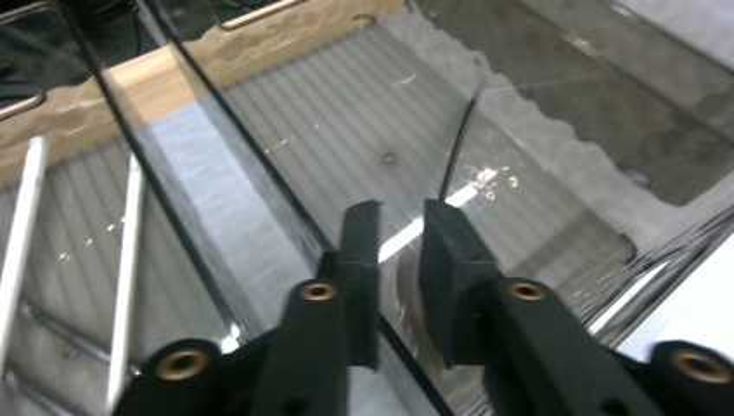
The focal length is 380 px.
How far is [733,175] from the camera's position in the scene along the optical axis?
0.16 meters

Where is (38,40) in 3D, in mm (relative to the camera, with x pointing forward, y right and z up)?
(185, -162, 83)

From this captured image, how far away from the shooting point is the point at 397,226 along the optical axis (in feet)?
0.68

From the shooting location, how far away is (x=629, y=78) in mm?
174

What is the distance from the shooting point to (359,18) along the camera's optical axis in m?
0.29

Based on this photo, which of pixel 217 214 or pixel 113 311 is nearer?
pixel 113 311

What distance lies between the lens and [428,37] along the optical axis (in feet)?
0.89

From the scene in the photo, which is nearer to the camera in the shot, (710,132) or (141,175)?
(710,132)

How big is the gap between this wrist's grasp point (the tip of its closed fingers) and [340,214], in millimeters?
100

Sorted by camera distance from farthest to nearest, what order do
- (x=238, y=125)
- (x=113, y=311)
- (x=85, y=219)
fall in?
1. (x=85, y=219)
2. (x=113, y=311)
3. (x=238, y=125)

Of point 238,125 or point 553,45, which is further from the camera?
point 553,45

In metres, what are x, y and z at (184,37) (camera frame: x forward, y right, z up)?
(0.227, -0.110, 0.104)

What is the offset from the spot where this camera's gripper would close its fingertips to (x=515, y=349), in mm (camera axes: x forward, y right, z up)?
(-53, 13, -16)

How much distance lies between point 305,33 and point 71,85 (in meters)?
0.15

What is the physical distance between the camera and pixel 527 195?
217mm

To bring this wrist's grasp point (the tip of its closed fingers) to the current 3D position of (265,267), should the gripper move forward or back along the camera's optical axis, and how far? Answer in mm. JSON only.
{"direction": "forward", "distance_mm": 79}

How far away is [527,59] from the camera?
21.0 centimetres

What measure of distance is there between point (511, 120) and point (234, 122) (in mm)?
170

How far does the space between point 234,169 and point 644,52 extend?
227mm

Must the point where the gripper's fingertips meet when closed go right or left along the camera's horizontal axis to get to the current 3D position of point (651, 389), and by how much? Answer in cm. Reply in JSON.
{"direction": "right", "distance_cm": 3.2}

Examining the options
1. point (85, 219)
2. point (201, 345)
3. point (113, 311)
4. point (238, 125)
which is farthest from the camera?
point (85, 219)

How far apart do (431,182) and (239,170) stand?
113 millimetres

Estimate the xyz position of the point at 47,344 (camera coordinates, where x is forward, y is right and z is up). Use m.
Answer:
(0.170, -0.145, -0.062)

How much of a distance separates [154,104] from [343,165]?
13.4cm

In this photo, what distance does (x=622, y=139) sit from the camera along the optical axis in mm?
186

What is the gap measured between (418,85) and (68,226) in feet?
0.74

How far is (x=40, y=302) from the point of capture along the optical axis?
0.18 meters
